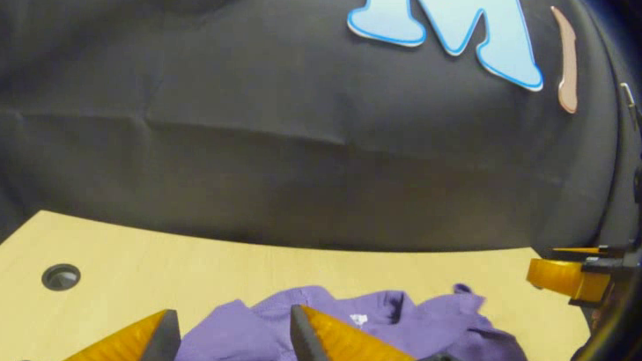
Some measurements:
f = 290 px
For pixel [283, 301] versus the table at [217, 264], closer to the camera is pixel [283, 301].
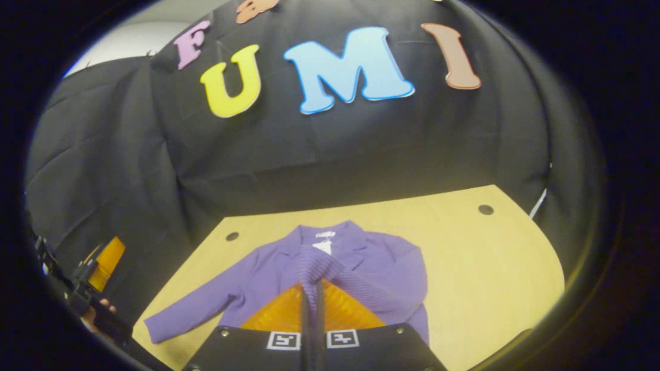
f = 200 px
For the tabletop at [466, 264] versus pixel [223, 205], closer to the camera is the tabletop at [466, 264].
